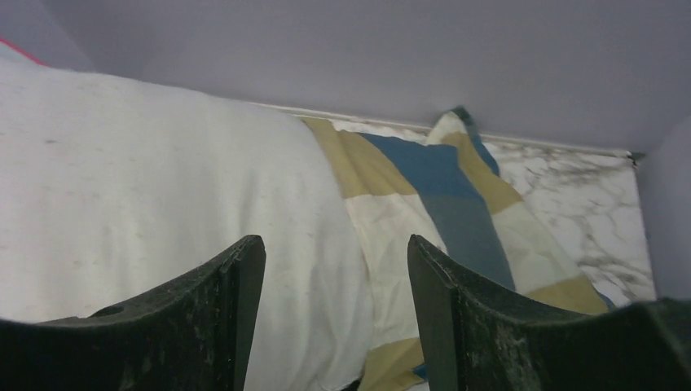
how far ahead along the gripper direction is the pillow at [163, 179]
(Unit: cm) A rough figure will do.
7 cm

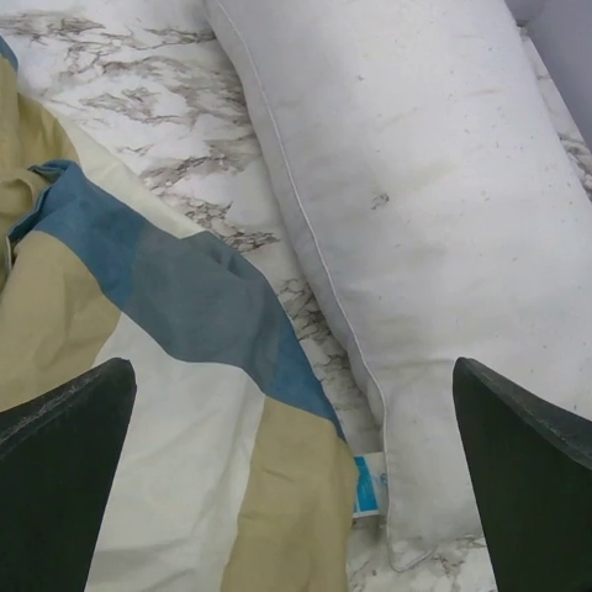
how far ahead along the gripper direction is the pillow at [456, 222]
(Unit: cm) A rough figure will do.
21 cm

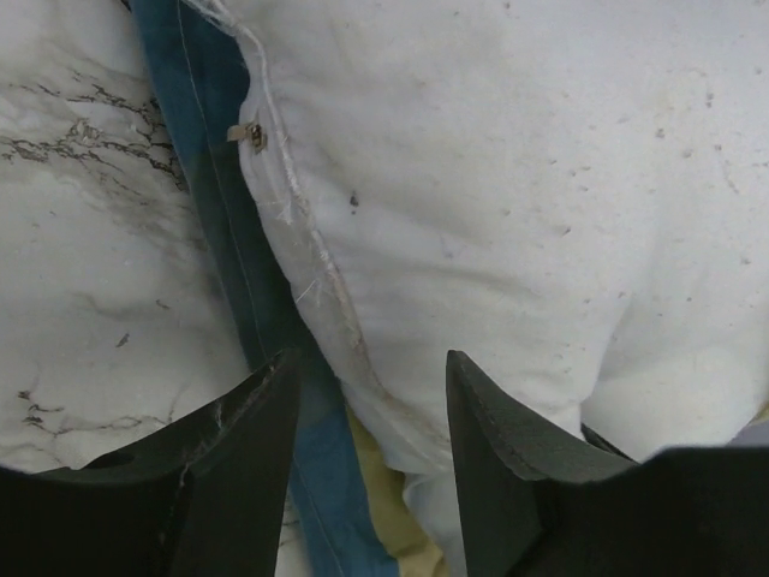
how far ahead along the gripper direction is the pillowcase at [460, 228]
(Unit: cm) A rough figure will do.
3 cm

